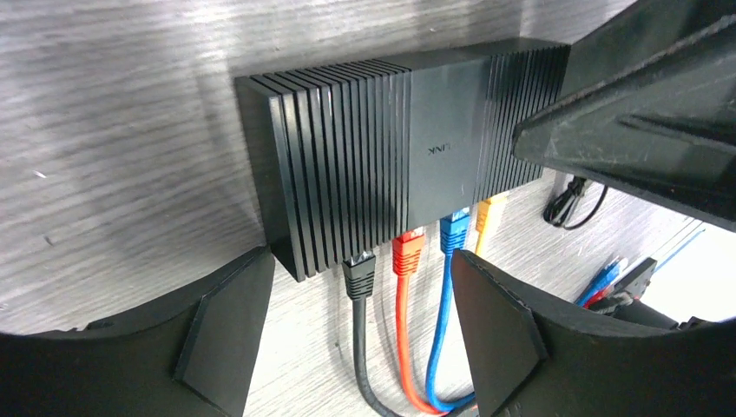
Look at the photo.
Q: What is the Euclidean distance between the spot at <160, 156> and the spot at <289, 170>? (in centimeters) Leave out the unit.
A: 4.1
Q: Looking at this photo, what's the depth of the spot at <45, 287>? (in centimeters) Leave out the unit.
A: 11.2
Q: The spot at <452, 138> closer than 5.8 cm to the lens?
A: Nope.
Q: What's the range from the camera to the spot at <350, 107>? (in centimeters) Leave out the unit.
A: 11.4
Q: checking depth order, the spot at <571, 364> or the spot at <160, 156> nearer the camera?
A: spot at <571, 364>
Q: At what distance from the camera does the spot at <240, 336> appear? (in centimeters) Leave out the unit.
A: 11.1
